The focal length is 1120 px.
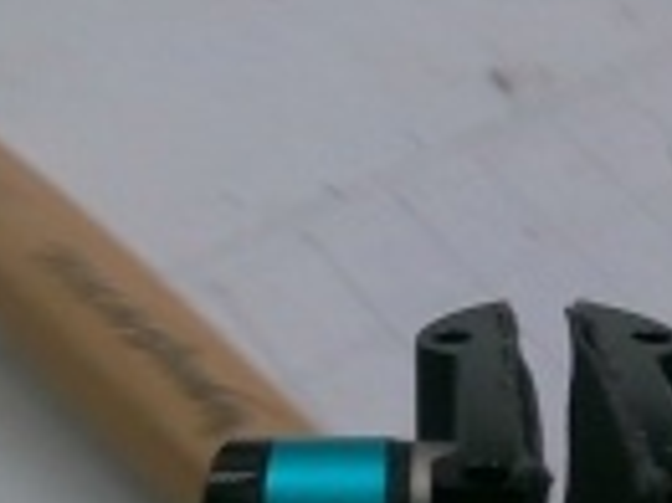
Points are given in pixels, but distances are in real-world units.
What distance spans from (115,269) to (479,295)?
0.064 meters

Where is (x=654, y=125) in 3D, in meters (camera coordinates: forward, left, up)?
(0.231, -0.067, 0.026)

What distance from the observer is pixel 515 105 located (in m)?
0.233

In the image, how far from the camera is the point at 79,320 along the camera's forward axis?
0.162 metres

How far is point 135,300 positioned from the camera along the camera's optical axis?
6.49 inches

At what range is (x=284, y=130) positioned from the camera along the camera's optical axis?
0.224 m

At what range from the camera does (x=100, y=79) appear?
0.760ft

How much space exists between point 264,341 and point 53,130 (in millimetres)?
65

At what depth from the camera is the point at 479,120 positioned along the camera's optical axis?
0.229 m

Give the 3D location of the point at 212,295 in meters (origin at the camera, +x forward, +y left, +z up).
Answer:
(0.194, 0.021, -0.008)

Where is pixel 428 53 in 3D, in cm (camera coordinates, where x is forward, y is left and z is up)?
(24.3, -2.0, 4.2)

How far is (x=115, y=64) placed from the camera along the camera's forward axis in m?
0.235

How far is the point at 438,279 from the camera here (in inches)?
7.82

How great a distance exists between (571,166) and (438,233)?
3.4cm

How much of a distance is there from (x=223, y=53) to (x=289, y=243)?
0.056 metres

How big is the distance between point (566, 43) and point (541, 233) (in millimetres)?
60

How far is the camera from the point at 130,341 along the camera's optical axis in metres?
0.159
